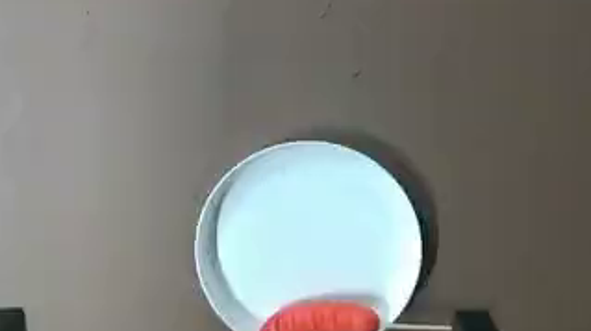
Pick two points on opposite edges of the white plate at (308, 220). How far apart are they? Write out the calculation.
Physical size ≈ 18.4 cm
Opposite edges: (197, 258), (418, 223)
Size in the image = √((418 − 197)² + (258 − 223)²) = 224 px
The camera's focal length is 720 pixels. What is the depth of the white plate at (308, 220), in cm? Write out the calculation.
Distance from the camera = focal length × physical size ÷ size in the image = 720 × 18.4 ÷ 224 = 59.1 cm
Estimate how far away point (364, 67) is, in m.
0.58
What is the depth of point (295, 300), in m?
0.60
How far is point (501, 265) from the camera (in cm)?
59.5
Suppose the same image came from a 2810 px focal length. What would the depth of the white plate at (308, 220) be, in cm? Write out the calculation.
Distance from the camera = focal length × physical size ÷ size in the image = 2810 × 18.4 ÷ 224 = 230.8 cm
